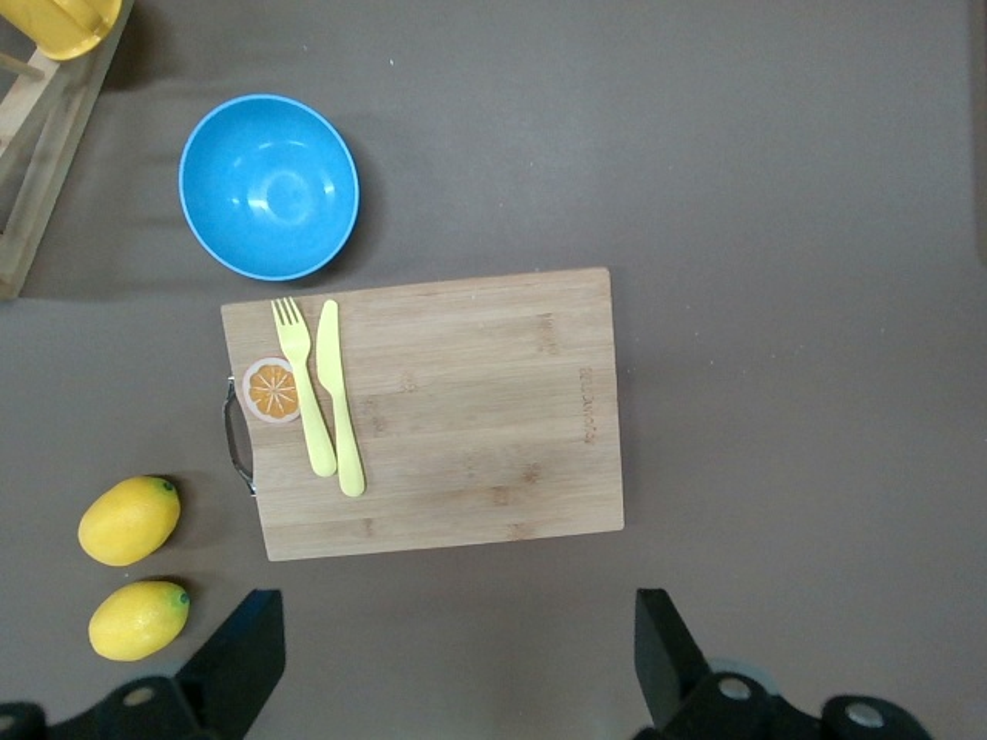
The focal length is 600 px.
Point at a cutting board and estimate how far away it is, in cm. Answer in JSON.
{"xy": [481, 378], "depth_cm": 51.6}
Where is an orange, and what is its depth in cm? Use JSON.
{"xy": [269, 378], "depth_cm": 51.1}
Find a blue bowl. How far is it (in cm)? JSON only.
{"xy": [269, 185], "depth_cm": 48.3}
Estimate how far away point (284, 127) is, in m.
0.46
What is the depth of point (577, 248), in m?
0.51
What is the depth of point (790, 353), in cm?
52.9
